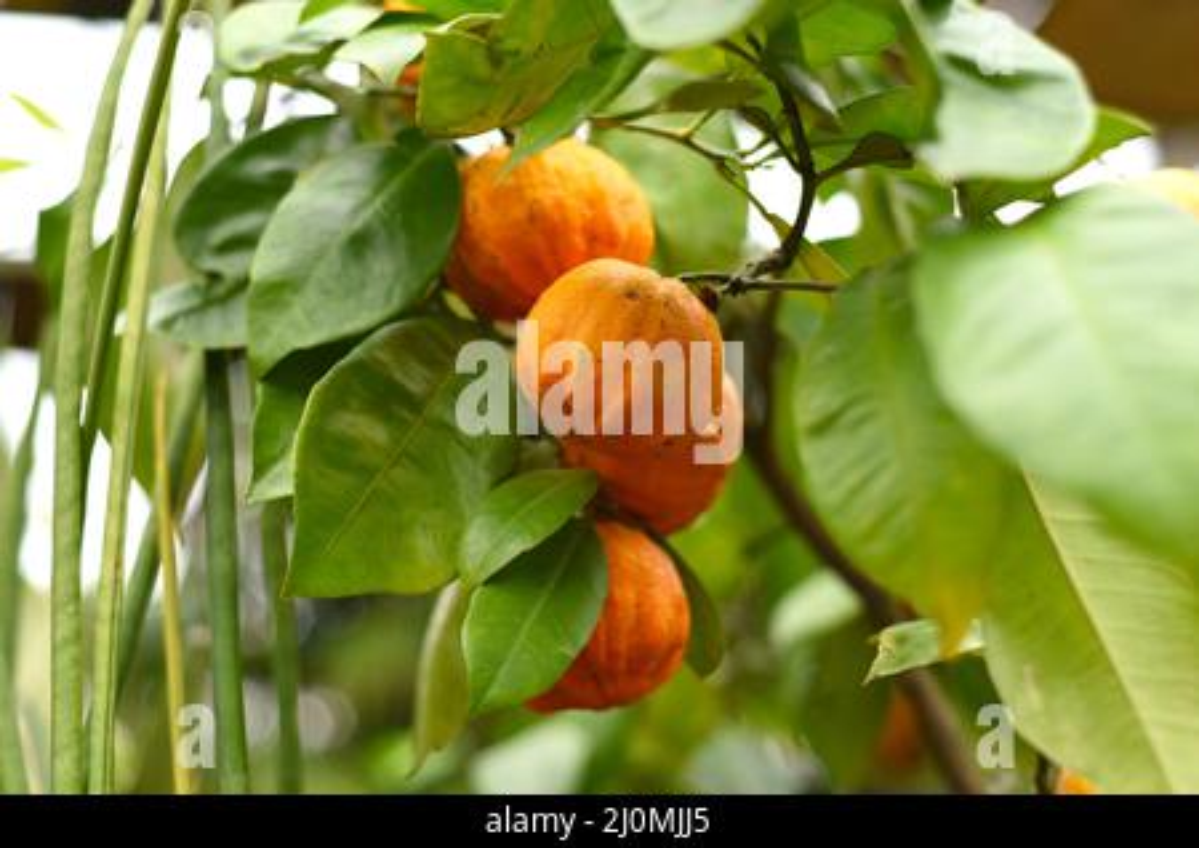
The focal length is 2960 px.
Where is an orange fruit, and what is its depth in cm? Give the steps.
Location: (542, 225)
Edge pixels: (446, 273), (635, 182)
Size in the image = √((635 - 446)² + (273 - 182)²) = 210 px
Actual size ≈ 7.0 cm
Distance from the camera = focal length · actual size / size in the image = 2960 · 7.0 / 210 = 98.7 cm
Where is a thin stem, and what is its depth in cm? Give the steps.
Location: (121, 470)
Edge pixels: (94, 790), (163, 108)
Size in the image = √((163 - 94)² + (790 - 108)²) = 685 px
Actual size ≈ 20.9 cm
Distance from the camera = focal length · actual size / size in the image = 2960 · 20.9 / 685 = 90.3 cm
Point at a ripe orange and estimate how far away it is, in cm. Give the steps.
Location: (606, 342)
Edge pixels: (526, 326), (720, 380)
Size in the image = √((720 - 526)² + (380 - 326)²) = 201 px
Actual size ≈ 6.2 cm
Distance from the camera = focal length · actual size / size in the image = 2960 · 6.2 / 201 = 91.3 cm
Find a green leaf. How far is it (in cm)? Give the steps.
Location: (896, 457)
Edge pixels: (840, 292), (960, 636)
Size in the image = √((960 - 840)² + (636 - 292)²) = 364 px
Actual size ≈ 9.3 cm
Distance from the camera = focal length · actual size / size in the image = 2960 · 9.3 / 364 = 75.6 cm
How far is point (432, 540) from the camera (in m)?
0.937
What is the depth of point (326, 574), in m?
0.914
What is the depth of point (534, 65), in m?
0.895
